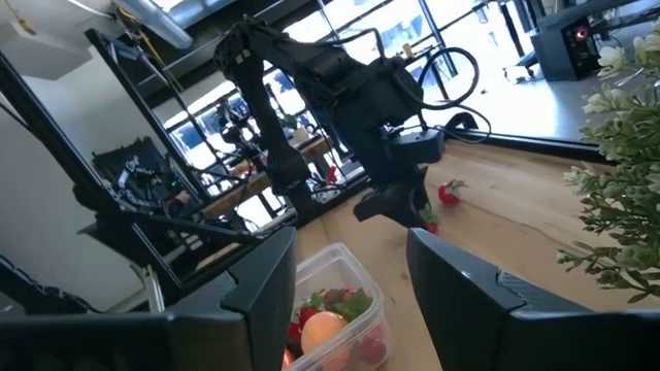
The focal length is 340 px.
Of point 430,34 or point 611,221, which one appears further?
point 430,34

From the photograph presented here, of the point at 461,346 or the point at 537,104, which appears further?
the point at 537,104

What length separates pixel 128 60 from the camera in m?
2.017

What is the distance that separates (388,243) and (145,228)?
0.543m

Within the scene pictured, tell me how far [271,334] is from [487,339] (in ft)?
0.145

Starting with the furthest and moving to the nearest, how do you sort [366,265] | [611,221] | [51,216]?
1. [51,216]
2. [366,265]
3. [611,221]

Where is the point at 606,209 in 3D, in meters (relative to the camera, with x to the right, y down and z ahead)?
(0.127, 0.011, 0.151)

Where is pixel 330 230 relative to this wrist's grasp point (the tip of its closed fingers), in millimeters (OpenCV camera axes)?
(-6, 71, 558)

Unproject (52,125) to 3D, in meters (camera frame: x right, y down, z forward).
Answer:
(-0.560, -0.122, 0.674)

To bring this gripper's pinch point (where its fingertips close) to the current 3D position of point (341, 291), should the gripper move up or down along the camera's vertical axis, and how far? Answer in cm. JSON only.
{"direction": "down", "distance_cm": 10.4}

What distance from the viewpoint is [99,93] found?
3.222m

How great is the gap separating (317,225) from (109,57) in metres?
1.809

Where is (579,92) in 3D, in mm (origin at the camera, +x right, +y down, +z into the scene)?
(1900, -704, 2514)

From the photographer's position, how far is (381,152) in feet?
1.407

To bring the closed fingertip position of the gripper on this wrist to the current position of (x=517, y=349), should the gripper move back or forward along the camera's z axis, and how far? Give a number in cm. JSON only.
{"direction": "back", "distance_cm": 5.2}

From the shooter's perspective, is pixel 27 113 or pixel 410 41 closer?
pixel 27 113

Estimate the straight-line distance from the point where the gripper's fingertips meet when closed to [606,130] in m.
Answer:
0.117

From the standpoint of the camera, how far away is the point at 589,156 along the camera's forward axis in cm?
42.1

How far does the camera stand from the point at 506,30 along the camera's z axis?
353.8cm

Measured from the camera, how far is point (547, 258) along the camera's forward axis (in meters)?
0.325

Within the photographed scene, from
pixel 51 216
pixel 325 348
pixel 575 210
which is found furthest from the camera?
pixel 51 216

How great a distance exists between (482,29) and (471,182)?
3.825 m

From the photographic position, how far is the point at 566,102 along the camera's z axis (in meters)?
2.463

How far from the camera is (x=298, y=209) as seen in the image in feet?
2.529

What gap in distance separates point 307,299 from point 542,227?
0.937ft

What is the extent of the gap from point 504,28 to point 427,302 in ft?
14.052

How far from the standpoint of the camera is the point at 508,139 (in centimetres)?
57.2
